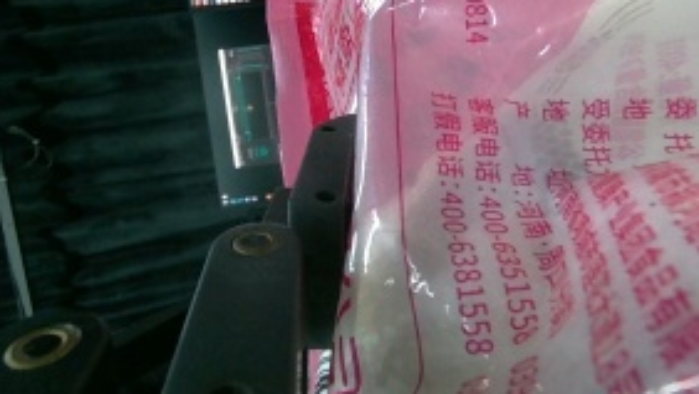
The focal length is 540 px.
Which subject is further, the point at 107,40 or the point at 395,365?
the point at 107,40

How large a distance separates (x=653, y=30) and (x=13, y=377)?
102mm

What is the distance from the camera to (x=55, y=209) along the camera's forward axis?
2.535 metres

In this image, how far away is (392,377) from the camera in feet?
0.256

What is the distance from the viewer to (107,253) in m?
2.565

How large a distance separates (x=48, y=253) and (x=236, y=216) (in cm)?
86.0

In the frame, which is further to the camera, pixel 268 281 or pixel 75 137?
pixel 75 137

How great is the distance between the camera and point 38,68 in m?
2.457

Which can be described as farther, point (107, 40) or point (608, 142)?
point (107, 40)

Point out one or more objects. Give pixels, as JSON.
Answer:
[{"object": "bag", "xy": [613, 172]}]

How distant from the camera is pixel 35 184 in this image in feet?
8.267

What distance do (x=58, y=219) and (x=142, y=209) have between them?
0.372 m

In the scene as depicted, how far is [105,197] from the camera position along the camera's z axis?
8.301ft

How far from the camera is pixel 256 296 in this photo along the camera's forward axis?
70 millimetres

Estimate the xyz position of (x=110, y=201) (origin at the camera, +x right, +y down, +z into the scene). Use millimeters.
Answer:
(-1074, 17, 2534)

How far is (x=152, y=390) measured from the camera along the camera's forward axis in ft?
0.231

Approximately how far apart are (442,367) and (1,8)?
2.927 m

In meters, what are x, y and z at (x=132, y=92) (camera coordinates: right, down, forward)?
(-0.966, -0.472, 2.472)
